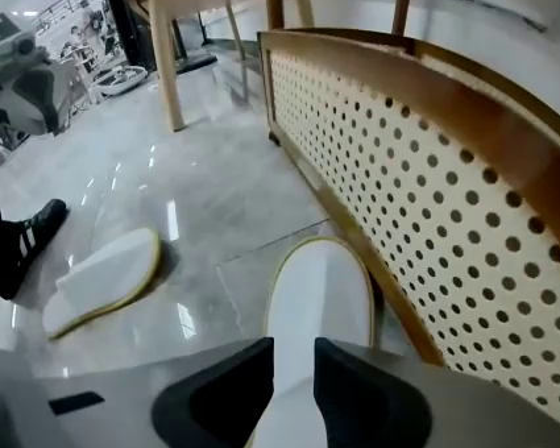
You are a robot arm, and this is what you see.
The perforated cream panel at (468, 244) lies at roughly 0.069 metres from the camera.
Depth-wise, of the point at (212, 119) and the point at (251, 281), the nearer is the point at (251, 281).
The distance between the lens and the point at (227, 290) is 0.212 metres.
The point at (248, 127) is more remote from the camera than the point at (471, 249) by 0.363 metres.
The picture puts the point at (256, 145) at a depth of 0.378 metres.
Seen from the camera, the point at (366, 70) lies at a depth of 0.094 metres.
